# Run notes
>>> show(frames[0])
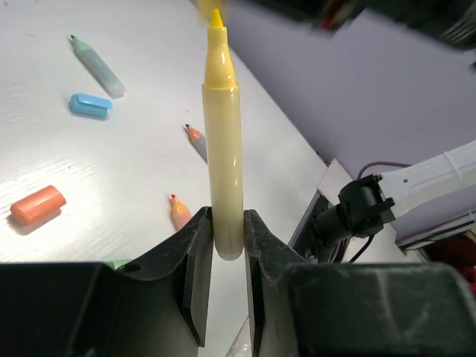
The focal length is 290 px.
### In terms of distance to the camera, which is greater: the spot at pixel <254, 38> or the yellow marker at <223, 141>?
the spot at pixel <254, 38>

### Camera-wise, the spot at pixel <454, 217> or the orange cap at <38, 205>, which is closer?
the orange cap at <38, 205>

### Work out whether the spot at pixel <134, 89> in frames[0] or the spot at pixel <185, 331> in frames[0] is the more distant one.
the spot at pixel <134, 89> in frames[0]

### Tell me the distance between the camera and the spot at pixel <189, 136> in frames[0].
462 millimetres

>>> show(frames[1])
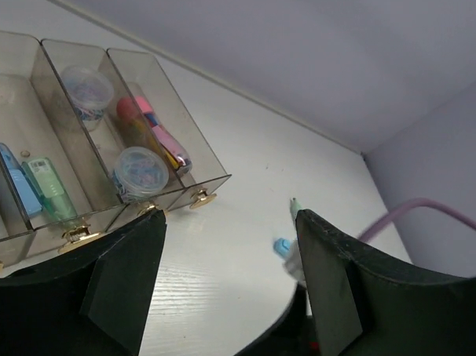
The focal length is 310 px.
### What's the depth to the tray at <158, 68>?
455 millimetres

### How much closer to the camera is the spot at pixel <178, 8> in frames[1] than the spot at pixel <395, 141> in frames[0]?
151 millimetres

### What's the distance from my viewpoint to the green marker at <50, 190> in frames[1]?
307 millimetres

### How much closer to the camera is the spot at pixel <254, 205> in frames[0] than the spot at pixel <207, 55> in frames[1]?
155 millimetres

